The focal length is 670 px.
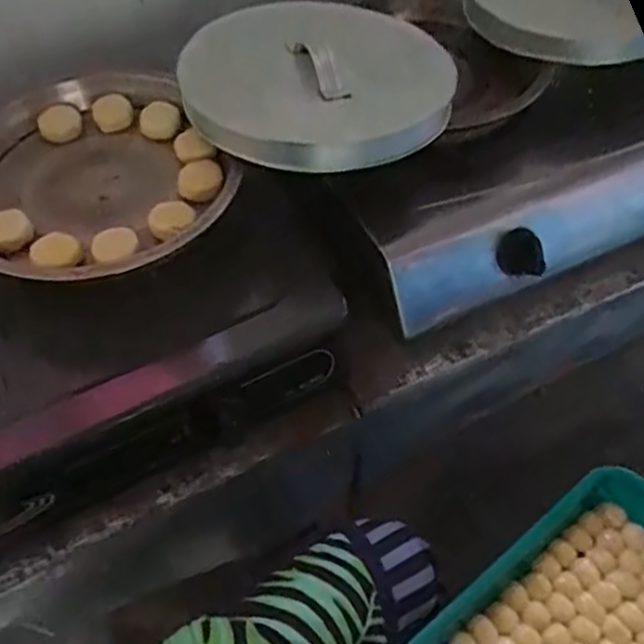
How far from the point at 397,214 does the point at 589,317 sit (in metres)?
0.276

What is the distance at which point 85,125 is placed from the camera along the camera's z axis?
0.638 meters

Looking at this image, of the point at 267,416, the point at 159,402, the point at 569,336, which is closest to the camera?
the point at 159,402

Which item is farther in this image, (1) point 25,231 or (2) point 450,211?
(2) point 450,211

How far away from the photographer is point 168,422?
543mm

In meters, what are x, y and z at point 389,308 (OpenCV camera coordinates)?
(0.061, -0.013, 0.600)

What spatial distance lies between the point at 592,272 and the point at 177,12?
52.2 cm

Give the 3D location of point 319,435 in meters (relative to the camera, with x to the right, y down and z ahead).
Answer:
(-0.003, 0.110, 0.644)

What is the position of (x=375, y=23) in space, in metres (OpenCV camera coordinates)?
(0.051, -0.284, 0.635)

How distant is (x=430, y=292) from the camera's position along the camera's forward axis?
2.077 ft

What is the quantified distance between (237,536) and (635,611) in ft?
1.252

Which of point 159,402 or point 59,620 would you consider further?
point 59,620

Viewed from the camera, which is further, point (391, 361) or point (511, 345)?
point (511, 345)

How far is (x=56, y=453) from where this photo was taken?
50.7 cm

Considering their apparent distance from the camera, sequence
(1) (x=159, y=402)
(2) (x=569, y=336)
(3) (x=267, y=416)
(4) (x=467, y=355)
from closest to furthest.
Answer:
(1) (x=159, y=402) < (3) (x=267, y=416) < (4) (x=467, y=355) < (2) (x=569, y=336)

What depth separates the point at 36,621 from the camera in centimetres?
60.9

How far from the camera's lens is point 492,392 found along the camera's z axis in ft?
2.557

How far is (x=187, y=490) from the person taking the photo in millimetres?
594

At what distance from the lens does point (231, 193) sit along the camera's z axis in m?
0.558

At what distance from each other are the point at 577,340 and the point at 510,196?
0.745 ft

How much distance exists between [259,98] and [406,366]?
28.0cm

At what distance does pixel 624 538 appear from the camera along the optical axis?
1.772 ft

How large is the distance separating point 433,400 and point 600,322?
21.8cm
